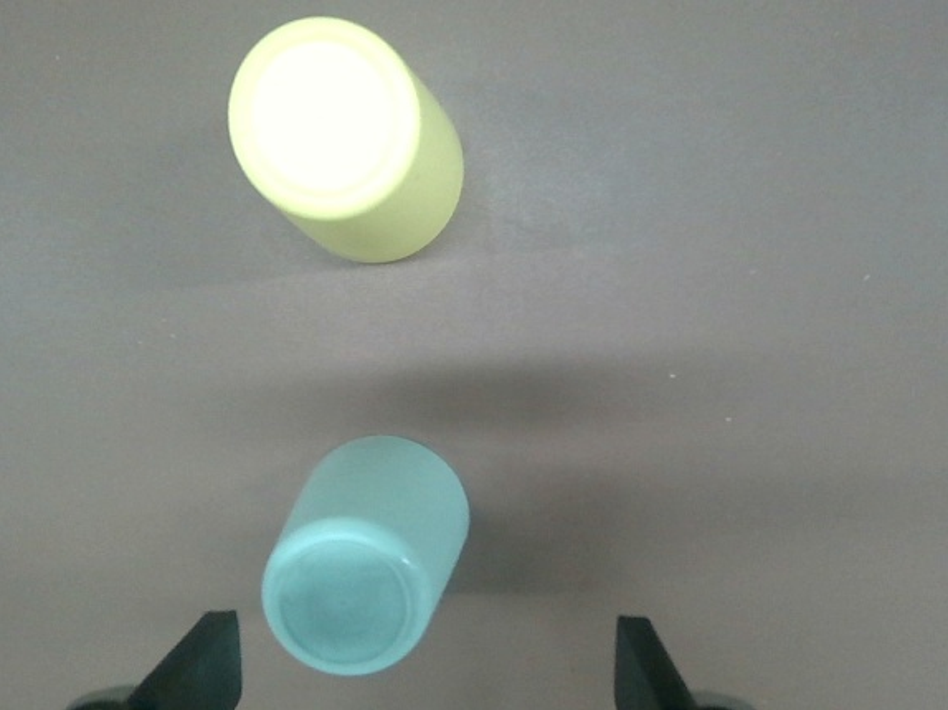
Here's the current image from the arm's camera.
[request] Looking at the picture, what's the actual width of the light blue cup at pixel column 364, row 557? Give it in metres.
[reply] 0.056
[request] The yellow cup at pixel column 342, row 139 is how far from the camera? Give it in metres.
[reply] 0.182
